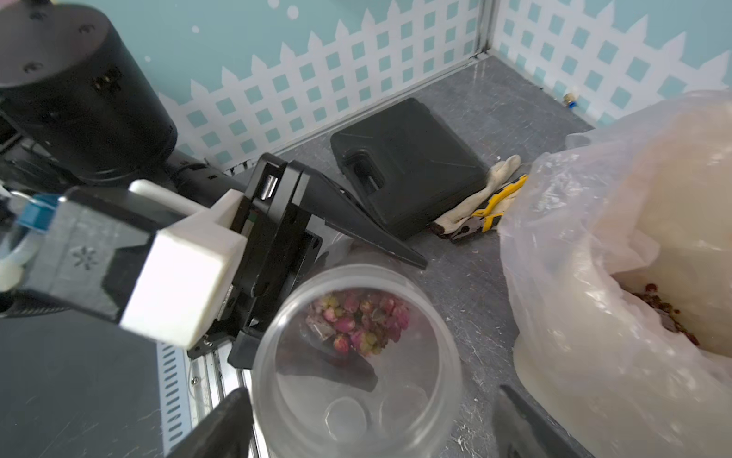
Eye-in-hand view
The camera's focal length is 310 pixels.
Which of point column 521, row 427 and point column 383, row 100 is the camera farther from?
point column 383, row 100
I need the actual distance from point column 710, row 255 to point column 473, row 321, not the on-screen one. (in metres)
0.247
What's the camera's distance to point column 622, row 404, in metres?
0.166
